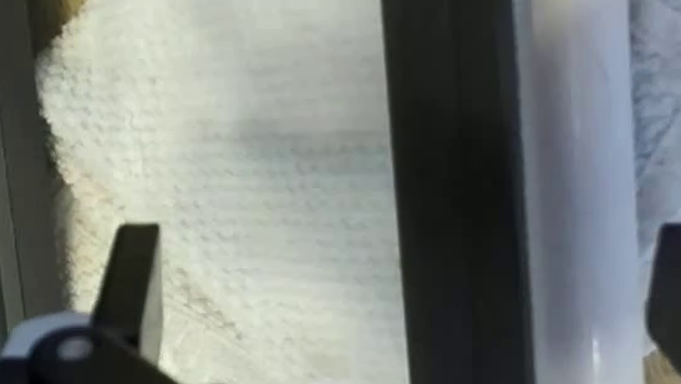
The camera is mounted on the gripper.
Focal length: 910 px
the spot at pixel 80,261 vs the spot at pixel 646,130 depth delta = 0.073 m
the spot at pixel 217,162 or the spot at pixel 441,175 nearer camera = The spot at pixel 441,175
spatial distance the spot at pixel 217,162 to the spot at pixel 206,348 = 0.055 m
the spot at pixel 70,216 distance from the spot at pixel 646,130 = 0.167 m
